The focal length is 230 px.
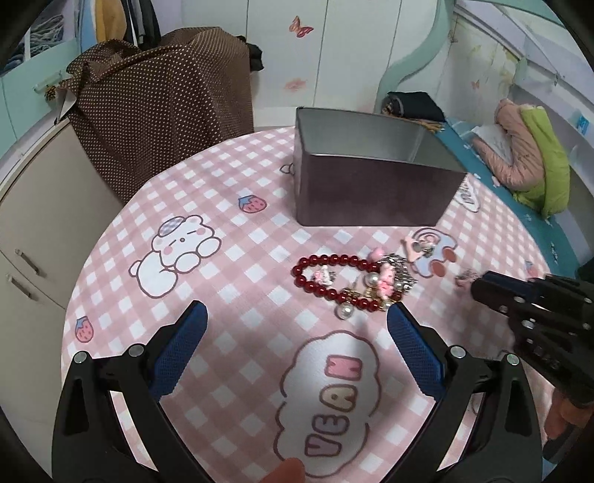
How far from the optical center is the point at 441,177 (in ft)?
0.496

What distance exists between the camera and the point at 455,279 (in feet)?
0.532

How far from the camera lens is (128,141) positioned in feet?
1.631

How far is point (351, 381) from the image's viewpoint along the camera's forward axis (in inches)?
4.54

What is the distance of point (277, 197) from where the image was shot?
0.687 feet

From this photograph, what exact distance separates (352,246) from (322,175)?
0.063 m

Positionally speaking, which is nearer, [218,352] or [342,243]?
[218,352]

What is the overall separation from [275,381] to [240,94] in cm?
86.0

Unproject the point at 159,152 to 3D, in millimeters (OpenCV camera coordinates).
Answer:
(-395, -247, 532)

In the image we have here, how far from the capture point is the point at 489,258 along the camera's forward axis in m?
0.178

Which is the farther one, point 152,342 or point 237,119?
point 237,119

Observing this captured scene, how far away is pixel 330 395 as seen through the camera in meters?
0.110

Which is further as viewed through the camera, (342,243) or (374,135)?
(374,135)

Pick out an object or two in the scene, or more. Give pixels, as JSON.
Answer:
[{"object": "red bead bracelet", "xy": [327, 280]}]

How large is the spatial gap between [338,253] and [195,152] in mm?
527

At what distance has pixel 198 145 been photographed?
523mm

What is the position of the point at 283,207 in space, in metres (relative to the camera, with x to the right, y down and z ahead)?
(-0.013, -0.028, 0.201)

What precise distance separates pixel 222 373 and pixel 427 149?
27.1 cm
